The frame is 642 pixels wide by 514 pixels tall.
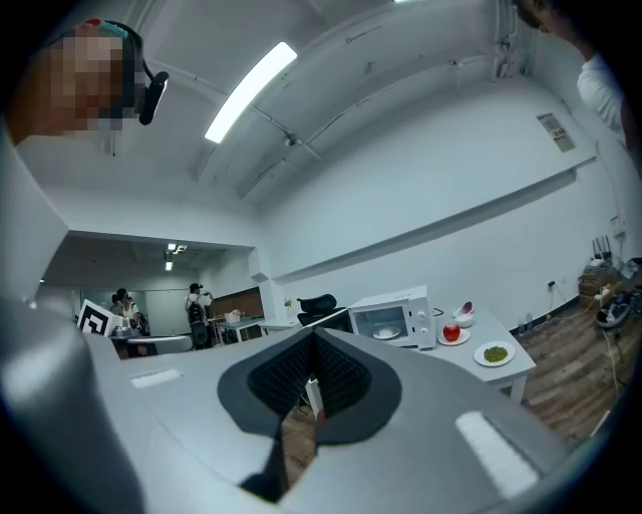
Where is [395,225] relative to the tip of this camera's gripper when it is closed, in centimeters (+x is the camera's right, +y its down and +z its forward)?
(83.4, -37.2, 143.0)

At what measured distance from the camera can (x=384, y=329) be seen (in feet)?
2.46

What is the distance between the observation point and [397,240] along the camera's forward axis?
1649mm

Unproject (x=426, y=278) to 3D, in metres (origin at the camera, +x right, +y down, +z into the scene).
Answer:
(1.169, 0.261, 1.448)

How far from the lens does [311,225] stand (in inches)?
87.25

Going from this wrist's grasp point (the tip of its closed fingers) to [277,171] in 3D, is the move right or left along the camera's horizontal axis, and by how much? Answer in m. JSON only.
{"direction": "left", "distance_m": 0.696}

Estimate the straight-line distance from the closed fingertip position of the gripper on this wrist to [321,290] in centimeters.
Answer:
219.9

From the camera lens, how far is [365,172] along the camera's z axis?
1739 mm

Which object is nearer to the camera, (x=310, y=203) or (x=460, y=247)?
(x=460, y=247)

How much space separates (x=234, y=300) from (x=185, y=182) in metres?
3.13

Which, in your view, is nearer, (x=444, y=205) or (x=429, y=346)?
(x=429, y=346)

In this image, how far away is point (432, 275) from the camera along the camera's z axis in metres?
1.41

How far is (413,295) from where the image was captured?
63.3 cm

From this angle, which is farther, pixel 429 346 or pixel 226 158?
pixel 226 158

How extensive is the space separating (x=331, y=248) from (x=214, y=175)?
7.779 ft

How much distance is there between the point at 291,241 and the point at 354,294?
128.9cm

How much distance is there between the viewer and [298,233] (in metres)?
2.36

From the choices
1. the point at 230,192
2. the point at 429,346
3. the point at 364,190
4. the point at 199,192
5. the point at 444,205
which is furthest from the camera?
the point at 230,192

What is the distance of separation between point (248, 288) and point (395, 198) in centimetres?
334.5

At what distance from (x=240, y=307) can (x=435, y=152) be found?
4.84 metres

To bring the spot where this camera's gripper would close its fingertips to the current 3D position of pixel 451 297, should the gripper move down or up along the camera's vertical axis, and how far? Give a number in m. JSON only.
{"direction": "down", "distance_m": 0.402}

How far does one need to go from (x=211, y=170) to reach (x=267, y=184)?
99.7 centimetres

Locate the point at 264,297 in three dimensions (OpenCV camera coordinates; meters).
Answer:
(-1.060, 0.821, 2.745)

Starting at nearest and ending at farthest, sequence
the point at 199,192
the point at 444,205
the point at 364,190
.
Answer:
the point at 444,205, the point at 364,190, the point at 199,192

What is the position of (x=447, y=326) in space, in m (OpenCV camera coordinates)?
(0.579, 0.326, 0.527)

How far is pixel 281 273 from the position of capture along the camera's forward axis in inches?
100.99

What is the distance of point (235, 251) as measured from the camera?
368.4 centimetres
